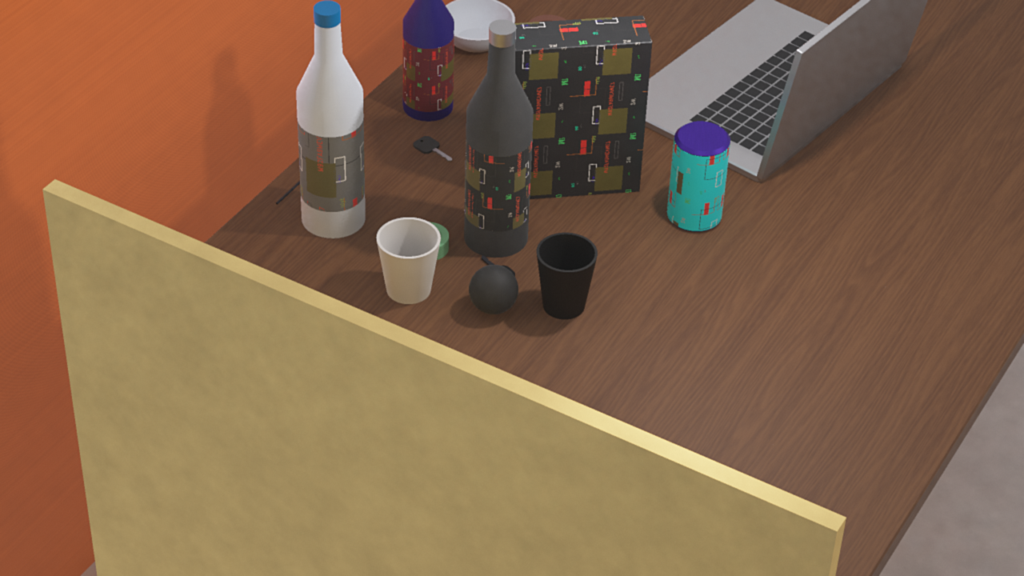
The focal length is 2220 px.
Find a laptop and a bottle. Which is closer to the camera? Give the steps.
Laptop: pixel (758, 70), depth ~ 288.8 cm
Bottle: pixel (330, 134), depth ~ 252.6 cm
Compare the depths: 252.6 < 288.8
Closer: bottle
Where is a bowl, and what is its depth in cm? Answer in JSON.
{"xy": [476, 22], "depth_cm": 295.8}
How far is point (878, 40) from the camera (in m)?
2.776
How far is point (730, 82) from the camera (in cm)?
286.8
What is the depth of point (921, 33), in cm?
298.6
